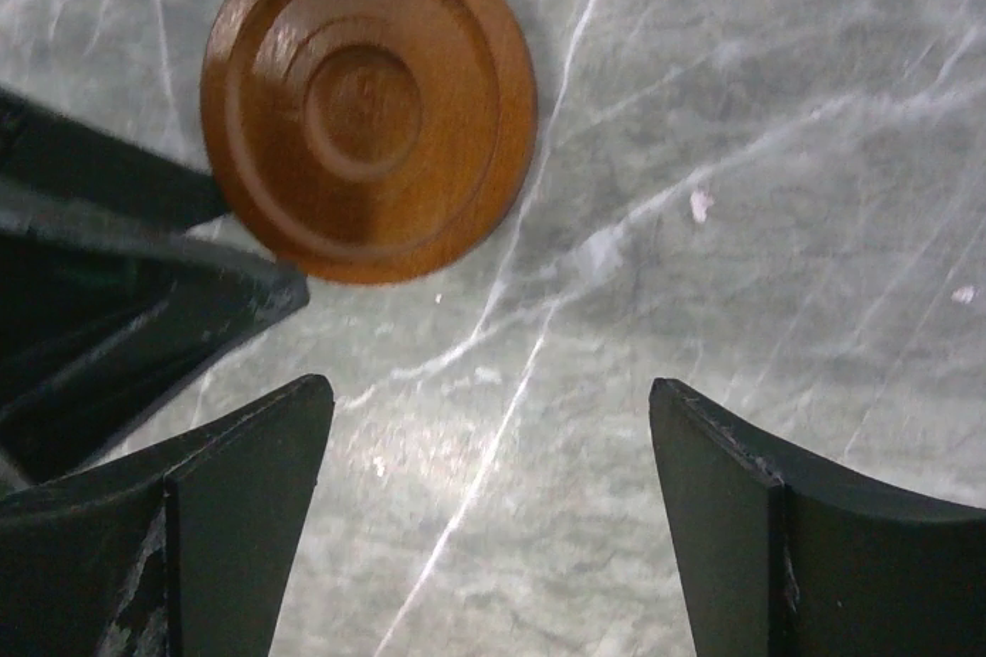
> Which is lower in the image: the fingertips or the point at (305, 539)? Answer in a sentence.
The point at (305, 539) is lower in the image.
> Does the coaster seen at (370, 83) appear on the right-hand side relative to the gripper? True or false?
false
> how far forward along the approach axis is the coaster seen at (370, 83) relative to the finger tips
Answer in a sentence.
Along the gripper's pointing direction, the coaster seen at (370, 83) lies ahead of the fingertips by 0.096 meters.
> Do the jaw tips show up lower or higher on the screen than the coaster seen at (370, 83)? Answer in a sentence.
In the photo, the jaw tips appear lower than the coaster seen at (370, 83).
